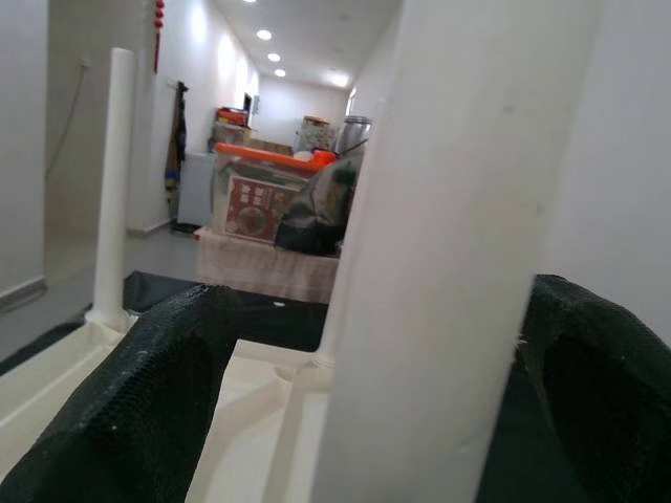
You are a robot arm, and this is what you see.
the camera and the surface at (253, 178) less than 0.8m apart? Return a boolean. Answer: false
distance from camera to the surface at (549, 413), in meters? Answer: 0.082m
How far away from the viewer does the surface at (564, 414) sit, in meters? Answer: 0.077m
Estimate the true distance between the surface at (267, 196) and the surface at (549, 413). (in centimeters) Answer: 123.8cm
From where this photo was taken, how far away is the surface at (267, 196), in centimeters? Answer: 128.2cm
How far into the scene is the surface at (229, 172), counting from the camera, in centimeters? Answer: 128.2cm
